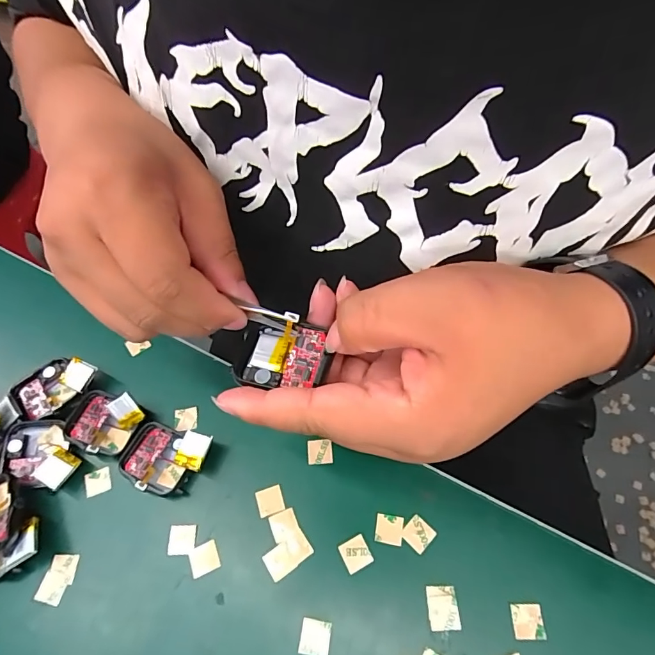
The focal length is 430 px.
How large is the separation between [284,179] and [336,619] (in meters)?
0.24

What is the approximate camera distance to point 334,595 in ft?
0.77

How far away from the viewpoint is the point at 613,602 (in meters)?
0.22

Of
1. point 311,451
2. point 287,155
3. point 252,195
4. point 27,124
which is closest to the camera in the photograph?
point 287,155

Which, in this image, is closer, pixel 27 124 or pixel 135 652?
pixel 135 652

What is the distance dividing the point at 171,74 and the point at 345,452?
9.05 inches

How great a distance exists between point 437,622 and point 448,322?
17.4 centimetres

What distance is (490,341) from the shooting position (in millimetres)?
154

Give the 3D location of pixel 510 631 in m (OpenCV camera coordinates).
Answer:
(0.094, 0.157, 0.222)

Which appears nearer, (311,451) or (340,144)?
(340,144)

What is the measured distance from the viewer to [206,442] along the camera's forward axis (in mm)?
266

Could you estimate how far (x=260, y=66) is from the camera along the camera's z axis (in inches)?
7.26

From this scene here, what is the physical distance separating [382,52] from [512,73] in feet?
0.16

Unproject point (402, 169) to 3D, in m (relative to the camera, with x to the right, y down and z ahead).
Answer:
(0.034, -0.071, 0.192)

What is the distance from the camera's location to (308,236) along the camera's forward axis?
9.79 inches

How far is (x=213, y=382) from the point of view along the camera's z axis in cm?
30.5

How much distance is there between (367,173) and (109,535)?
0.831 feet

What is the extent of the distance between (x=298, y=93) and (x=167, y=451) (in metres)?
0.22

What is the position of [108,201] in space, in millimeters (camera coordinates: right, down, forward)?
(-82, -47, 161)

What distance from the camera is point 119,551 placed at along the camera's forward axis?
252mm

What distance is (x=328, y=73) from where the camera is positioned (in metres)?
0.18

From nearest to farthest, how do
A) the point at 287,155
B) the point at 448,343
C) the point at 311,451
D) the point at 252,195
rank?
the point at 448,343 → the point at 287,155 → the point at 252,195 → the point at 311,451

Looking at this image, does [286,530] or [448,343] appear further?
[286,530]
